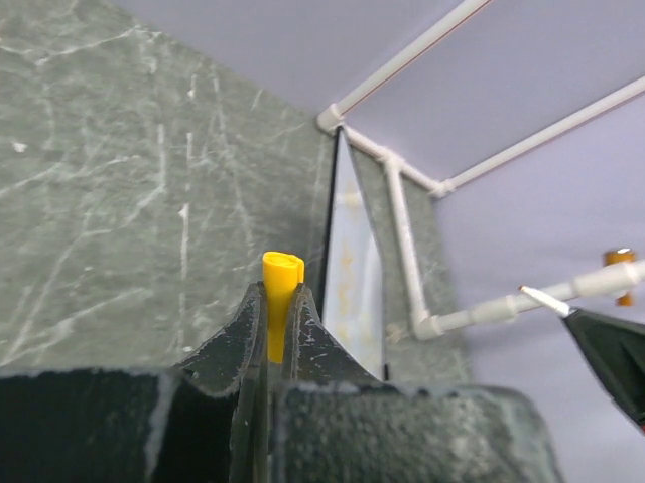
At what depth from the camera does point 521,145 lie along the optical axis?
91.3 cm

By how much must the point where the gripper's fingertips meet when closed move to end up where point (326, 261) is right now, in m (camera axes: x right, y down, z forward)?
(0.015, -0.002, 0.225)

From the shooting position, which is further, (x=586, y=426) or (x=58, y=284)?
(x=586, y=426)

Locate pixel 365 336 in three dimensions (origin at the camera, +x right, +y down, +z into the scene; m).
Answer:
(0.049, 0.111, 0.510)

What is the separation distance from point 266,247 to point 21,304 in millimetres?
297

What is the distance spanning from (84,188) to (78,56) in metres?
0.176

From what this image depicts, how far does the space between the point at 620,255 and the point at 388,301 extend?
13.49 inches

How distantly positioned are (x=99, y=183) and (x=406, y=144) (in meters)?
0.615

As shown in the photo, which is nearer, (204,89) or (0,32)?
(0,32)

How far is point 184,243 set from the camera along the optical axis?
1.630 feet

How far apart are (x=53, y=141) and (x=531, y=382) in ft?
2.733

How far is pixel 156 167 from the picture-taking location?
0.511 meters

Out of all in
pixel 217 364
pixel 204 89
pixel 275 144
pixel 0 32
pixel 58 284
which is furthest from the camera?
pixel 275 144

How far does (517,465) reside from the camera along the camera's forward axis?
33mm

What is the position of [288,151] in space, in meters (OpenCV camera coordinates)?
(-0.056, -0.147, 0.708)

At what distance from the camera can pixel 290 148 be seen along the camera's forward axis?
71.3 cm

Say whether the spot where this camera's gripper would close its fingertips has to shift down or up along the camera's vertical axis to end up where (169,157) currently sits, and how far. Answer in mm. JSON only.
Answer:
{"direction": "up", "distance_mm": 123}

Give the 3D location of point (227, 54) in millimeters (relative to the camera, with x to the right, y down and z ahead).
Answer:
(-146, -286, 660)

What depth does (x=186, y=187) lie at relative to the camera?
0.531 metres

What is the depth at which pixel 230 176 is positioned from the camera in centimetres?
59.1

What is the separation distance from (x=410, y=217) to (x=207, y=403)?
2.933ft

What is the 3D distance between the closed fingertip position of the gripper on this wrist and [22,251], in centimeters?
33.8

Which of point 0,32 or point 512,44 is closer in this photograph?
point 0,32

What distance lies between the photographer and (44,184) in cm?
40.9

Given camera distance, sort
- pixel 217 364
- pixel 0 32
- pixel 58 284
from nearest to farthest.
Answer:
pixel 217 364 → pixel 58 284 → pixel 0 32

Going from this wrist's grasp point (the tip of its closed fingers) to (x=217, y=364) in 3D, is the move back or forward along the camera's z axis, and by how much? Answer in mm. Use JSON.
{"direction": "back", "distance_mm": 70}

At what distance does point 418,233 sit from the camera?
908 millimetres
